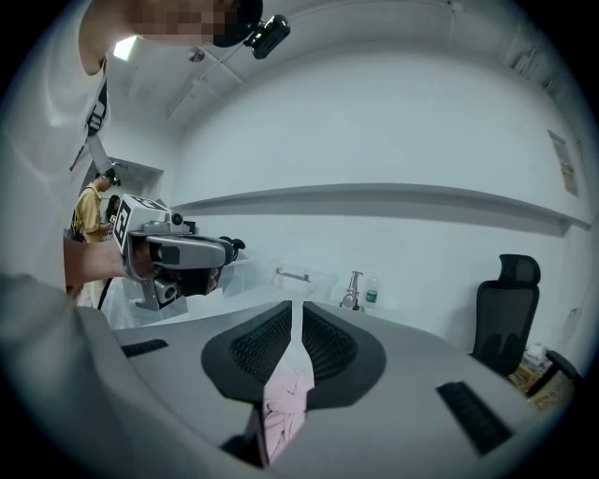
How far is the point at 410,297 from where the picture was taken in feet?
2.17

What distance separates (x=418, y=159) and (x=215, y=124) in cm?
214.5

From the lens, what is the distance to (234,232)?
1.35 metres

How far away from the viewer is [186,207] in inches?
72.13

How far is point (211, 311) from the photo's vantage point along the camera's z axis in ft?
1.63

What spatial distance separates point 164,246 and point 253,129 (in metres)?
1.37

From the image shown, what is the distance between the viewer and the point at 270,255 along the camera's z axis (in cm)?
113.1

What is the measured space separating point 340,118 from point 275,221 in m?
0.86

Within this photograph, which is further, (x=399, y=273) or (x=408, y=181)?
(x=399, y=273)

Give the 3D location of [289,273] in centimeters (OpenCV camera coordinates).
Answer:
(-3.2, 16.9, 63.5)

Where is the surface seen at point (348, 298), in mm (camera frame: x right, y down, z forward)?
(222, 267, 558)

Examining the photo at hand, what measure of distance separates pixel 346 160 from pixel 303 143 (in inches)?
12.84

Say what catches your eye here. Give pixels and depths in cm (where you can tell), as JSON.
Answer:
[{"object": "pink garment", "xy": [284, 405]}, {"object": "wall", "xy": [373, 141], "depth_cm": 64.2}]

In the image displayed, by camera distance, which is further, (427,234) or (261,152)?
(261,152)

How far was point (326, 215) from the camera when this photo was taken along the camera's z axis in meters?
0.93

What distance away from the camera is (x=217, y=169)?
1.29 meters

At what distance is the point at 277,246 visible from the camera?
1103 millimetres

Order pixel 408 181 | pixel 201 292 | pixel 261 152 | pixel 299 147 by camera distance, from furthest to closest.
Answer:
pixel 261 152
pixel 299 147
pixel 408 181
pixel 201 292
